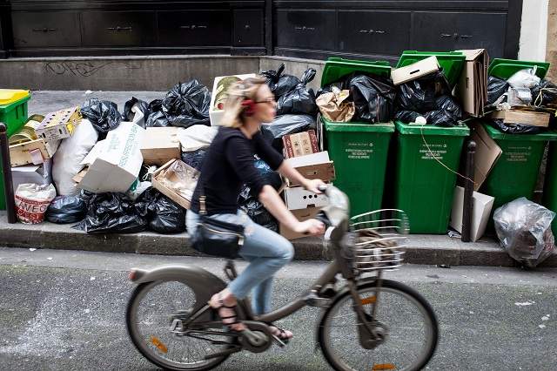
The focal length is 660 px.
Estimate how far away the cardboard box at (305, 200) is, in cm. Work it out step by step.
Edge pixels: (283, 199), (326, 196)
Real span ≈ 37.5 cm
Span in pixels = sqrt((326 - 283)^2 + (199 - 196)^2) = 43 px
Depth = focal length * real span / span in pixels = 660 * 37.5 / 43 = 575.6 cm
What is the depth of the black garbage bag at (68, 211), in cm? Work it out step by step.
Edge pixels: (46, 211), (86, 211)
Real span ≈ 37.3 cm
Span in pixels = 86 - 46 = 40 px
Depth = focal length * real span / span in pixels = 660 * 37.3 / 40 = 615.4 cm
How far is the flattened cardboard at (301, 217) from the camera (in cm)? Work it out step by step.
Edge pixels: (279, 232), (319, 208)
Real span ≈ 41.8 cm
Span in pixels = sqrt((319 - 279)^2 + (232 - 208)^2) = 47 px
Depth = focal length * real span / span in pixels = 660 * 41.8 / 47 = 587.0 cm
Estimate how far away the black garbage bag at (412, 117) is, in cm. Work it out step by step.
Edge pixels: (394, 116), (427, 120)
Real span ≈ 28.8 cm
Span in pixels = sqrt((427 - 394)^2 + (120 - 116)^2) = 33 px
Depth = focal length * real span / span in pixels = 660 * 28.8 / 33 = 576.0 cm
